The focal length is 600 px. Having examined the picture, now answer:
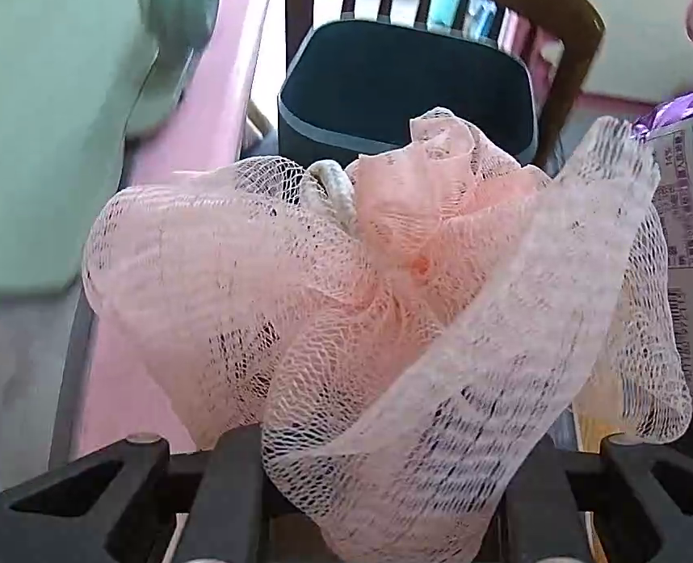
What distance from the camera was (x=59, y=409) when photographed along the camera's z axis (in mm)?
307

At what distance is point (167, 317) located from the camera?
101mm

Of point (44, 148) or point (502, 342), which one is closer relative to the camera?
point (502, 342)

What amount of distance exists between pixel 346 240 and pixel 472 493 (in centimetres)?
4.5

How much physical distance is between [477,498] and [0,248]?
0.338m

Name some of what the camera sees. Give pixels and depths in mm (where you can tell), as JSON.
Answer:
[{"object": "dark bin", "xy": [407, 94], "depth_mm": 641}, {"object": "pink mesh sponge", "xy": [391, 296]}, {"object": "chair", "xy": [569, 14], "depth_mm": 631}]

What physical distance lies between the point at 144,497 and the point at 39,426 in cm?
26.4

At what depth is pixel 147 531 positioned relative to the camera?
0.263ft

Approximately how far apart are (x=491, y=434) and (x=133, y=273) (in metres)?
0.066

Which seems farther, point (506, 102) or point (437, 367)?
point (506, 102)

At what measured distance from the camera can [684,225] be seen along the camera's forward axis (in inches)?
5.97

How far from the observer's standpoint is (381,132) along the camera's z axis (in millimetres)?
679

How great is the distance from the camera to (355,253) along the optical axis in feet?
0.323

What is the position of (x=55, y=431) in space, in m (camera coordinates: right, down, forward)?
(-0.161, 0.084, 0.299)

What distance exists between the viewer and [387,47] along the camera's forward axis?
1.970 ft

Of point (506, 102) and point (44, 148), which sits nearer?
point (44, 148)

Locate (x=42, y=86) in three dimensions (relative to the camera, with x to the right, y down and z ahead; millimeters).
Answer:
(-241, -149, 414)

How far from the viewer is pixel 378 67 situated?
0.618m
